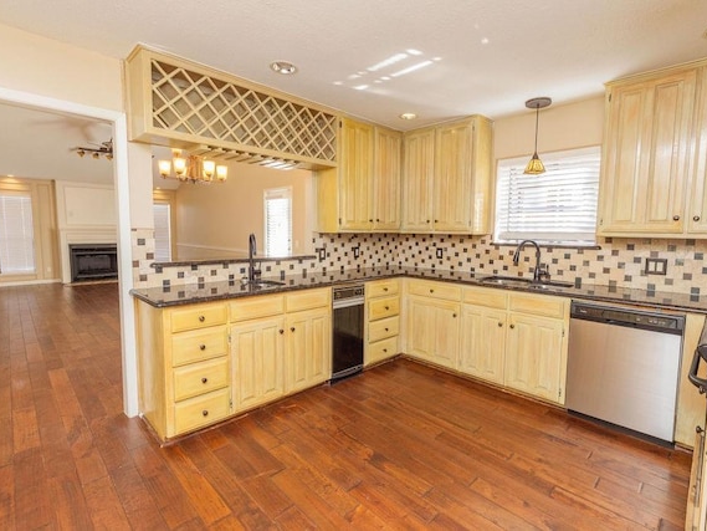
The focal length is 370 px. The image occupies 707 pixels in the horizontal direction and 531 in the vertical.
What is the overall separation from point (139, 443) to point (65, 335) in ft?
10.3

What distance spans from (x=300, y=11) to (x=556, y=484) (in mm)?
2796

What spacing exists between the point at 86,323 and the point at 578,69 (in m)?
6.14

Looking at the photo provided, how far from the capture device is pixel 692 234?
2337 mm

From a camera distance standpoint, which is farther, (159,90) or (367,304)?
(367,304)

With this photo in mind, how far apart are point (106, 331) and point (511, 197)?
504cm

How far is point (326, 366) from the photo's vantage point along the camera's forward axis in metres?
3.18

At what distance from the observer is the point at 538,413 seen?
2.71 metres

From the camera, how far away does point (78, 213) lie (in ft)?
27.8

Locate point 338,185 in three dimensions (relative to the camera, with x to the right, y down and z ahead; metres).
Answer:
(-0.14, -0.75, 3.50)

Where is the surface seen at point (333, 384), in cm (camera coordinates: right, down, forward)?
(-17, 103, 322)

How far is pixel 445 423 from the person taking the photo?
256 cm

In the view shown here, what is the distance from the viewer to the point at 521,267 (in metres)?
3.42

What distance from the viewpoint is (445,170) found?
145 inches

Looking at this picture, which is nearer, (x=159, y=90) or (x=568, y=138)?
(x=159, y=90)

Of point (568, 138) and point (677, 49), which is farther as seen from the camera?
point (568, 138)

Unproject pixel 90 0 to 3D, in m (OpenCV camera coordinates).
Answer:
(-1.28, -1.29, 1.85)

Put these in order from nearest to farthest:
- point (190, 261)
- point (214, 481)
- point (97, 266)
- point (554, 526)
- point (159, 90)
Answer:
1. point (554, 526)
2. point (214, 481)
3. point (159, 90)
4. point (190, 261)
5. point (97, 266)

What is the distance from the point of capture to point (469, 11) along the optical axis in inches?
72.0

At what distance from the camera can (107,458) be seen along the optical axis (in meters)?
2.21

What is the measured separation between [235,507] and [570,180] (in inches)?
134

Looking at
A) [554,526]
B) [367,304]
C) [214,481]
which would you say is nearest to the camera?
[554,526]

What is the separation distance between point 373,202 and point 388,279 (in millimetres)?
819
